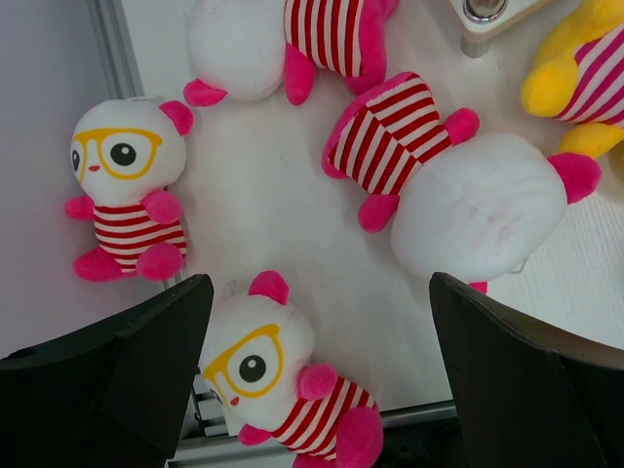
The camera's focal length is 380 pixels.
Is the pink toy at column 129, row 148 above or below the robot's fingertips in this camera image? The pink toy at column 129, row 148 appears above the robot's fingertips in the camera image.
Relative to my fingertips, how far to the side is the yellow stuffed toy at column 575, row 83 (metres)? Just about 0.178 meters right.
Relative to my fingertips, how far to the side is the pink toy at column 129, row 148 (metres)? 0.172 meters left.
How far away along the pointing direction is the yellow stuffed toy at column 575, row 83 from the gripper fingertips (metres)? The yellow stuffed toy at column 575, row 83: 0.170 meters.
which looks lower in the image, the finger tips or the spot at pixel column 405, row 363 In the image, the spot at pixel column 405, row 363 appears lower than the finger tips.
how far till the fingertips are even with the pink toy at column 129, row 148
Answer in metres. Roughly 0.196 meters.
